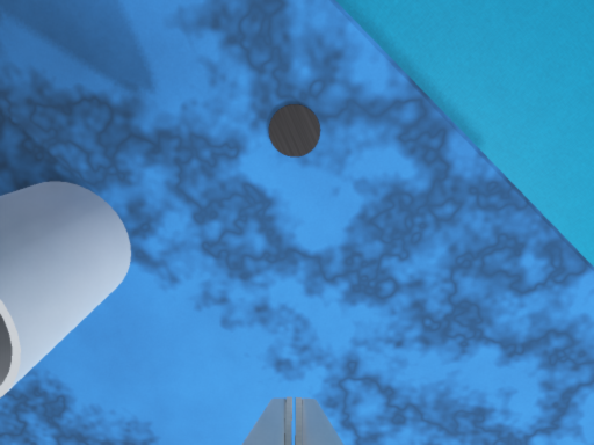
I'd like the distance from the camera to the surface at (501,144). I need it in centimeters. Round it. Roughly 89 cm.
Say whether the coin at (294,130) is located less than 30 cm from the camera that shot this. Yes.
Taking depth into account, what's the distance between the surface at (283,395) and the coin at (294,130)? I need it in centimeters. Round it. Roughly 15 cm.
Depth reading at the surface at (149,381)? I need it in centimeters. Round it. Roughly 24 cm.
Which is nearest the camera out of the surface at (107,33) and the surface at (283,395)? The surface at (107,33).
